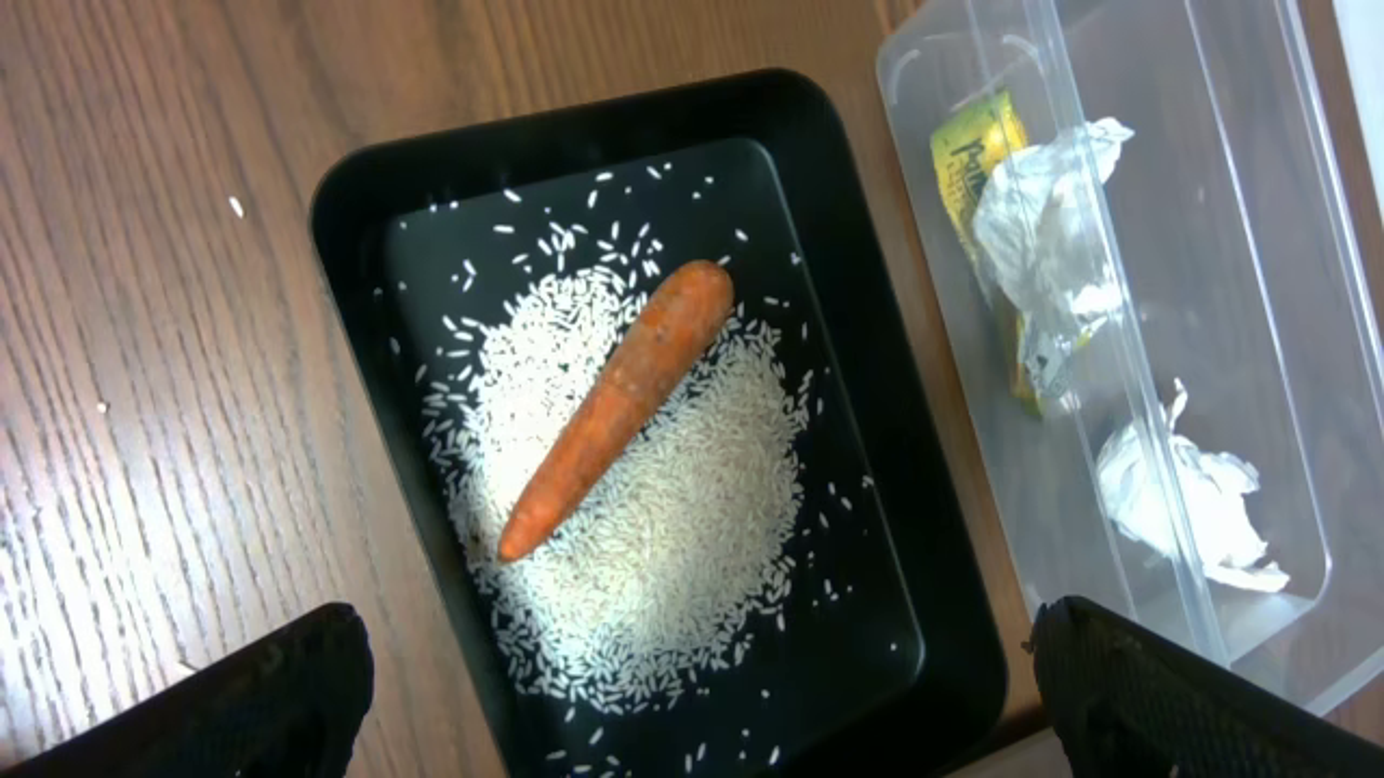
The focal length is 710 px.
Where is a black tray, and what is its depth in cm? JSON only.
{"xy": [876, 694], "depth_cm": 30.2}
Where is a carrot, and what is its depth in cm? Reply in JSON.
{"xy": [675, 327], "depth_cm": 25.1}
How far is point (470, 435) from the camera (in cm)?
25.0
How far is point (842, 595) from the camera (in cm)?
29.9
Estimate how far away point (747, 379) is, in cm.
28.7
